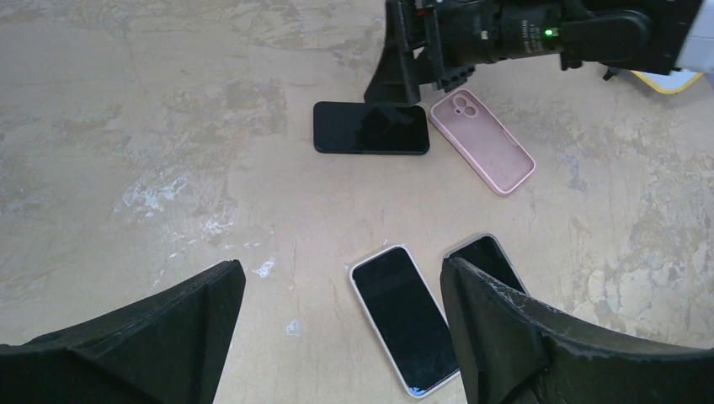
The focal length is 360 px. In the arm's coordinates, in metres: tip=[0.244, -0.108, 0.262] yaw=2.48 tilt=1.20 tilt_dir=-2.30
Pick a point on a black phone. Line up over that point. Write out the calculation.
Black phone: pixel (482, 250)
Spot straight below the gripper: (316, 313)
Offset right in the image ≈ 0.192 m
Offset up in the image ≈ 0.073 m
Image right, in the arm's axes = (cos(yaw), sin(yaw)) = (cos(2.48), sin(2.48)) = (-0.789, 0.614)
Image up, in the arm's axes = (-sin(yaw), cos(yaw)) = (-0.614, -0.789)
Move = offset right × image right + offset up × image up = 0.192 × (-0.789, 0.614) + 0.073 × (-0.614, -0.789) = (-0.196, 0.060) m
Target = tip + move = (0.244, -0.108) + (-0.196, 0.060) = (0.048, -0.048) m
Length of the move = √((-0.196)² + 0.060²) = 0.205 m
Lined up before moving (within 0.02 m)? 0.205 ≥ 0.02, so no
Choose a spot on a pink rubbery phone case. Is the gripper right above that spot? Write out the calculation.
Pink rubbery phone case: pixel (462, 118)
Spot straight below the gripper: (316, 313)
Offset right in the image ≈ 0.189 m
Offset up in the image ≈ 0.259 m
Image right, in the arm's axes = (cos(yaw), sin(yaw)) = (cos(2.48), sin(2.48)) = (-0.789, 0.614)
Image up, in the arm's axes = (-sin(yaw), cos(yaw)) = (-0.614, -0.789)
Move = offset right × image right + offset up × image up = 0.189 × (-0.789, 0.614) + 0.259 × (-0.614, -0.789) = (-0.308, -0.088) m
Target = tip + move = (0.244, -0.108) + (-0.308, -0.088) = (-0.064, -0.196) m
Length of the move = √((-0.308)² + (-0.088)²) = 0.320 m
Lined up (within 0.02 m)? 0.320 ≥ 0.02, so no
